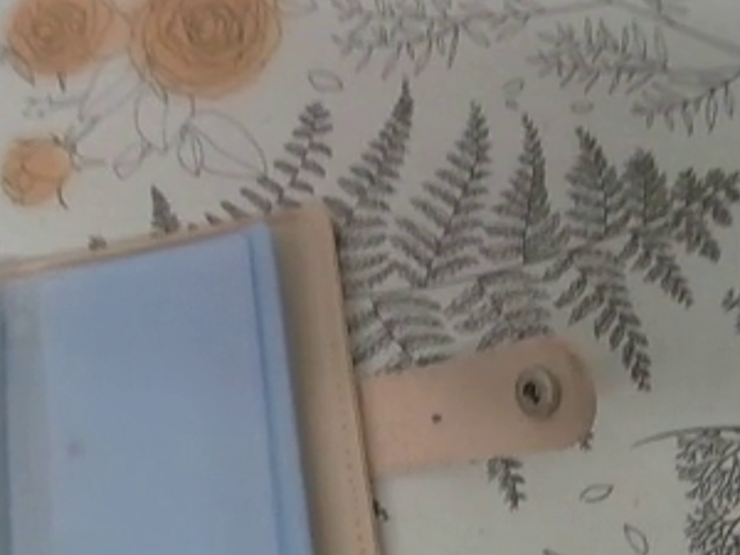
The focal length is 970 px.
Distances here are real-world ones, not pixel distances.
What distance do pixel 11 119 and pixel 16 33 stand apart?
25 mm

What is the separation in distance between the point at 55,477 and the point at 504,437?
0.335 ft

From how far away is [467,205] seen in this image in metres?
0.228

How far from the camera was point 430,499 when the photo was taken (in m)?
0.216

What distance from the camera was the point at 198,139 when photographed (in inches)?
9.55

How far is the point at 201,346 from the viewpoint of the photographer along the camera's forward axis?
0.222 meters

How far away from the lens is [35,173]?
24.8 centimetres

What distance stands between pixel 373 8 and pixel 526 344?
9.3 centimetres

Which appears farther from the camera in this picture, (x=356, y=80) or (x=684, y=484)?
(x=356, y=80)

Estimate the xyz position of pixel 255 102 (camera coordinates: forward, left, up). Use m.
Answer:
(0.242, 0.029, 0.044)

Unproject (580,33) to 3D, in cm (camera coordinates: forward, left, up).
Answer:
(23.2, -5.1, 5.9)

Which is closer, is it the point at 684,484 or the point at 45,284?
the point at 684,484

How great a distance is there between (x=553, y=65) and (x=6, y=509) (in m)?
0.165

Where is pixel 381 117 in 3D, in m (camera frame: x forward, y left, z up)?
(0.236, -0.003, 0.039)

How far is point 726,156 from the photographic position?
22.1 centimetres

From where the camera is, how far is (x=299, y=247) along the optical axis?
0.753 feet

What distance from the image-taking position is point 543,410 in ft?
0.689

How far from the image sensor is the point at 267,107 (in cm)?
24.1

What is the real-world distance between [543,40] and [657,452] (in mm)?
100

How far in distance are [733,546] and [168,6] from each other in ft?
0.614
